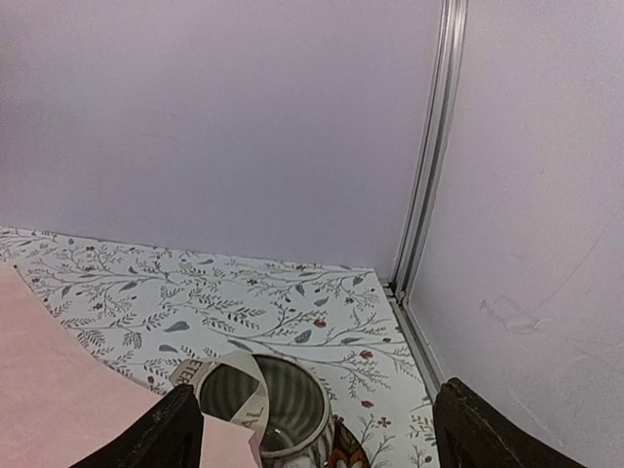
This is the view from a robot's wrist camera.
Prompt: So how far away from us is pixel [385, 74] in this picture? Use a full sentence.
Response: As far as I can tell, pixel [385, 74] is 44.6 centimetres from the camera.

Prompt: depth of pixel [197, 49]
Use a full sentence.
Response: From the lens, pixel [197, 49] is about 41.6 centimetres away.

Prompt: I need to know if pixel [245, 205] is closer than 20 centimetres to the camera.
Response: nope

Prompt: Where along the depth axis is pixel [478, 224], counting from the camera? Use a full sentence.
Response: From the lens, pixel [478, 224] is about 36.9 centimetres away.

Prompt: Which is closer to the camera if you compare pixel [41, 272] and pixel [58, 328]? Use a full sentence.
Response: Comparing pixel [41, 272] and pixel [58, 328], the smaller distance from the camera belongs to pixel [58, 328].

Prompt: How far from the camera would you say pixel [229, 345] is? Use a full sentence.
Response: Pixel [229, 345] has a depth from the camera of 34.2 centimetres.

